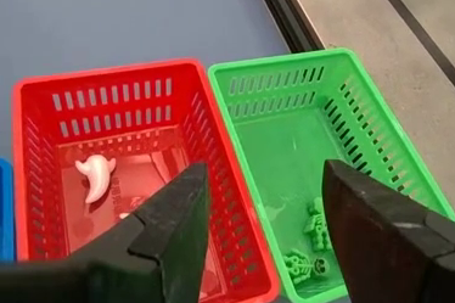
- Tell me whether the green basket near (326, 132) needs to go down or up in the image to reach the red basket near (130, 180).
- Down.
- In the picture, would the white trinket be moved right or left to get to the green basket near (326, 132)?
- Right.
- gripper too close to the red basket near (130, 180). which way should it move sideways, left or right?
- Right.
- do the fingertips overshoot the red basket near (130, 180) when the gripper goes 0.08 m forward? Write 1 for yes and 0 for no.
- 0
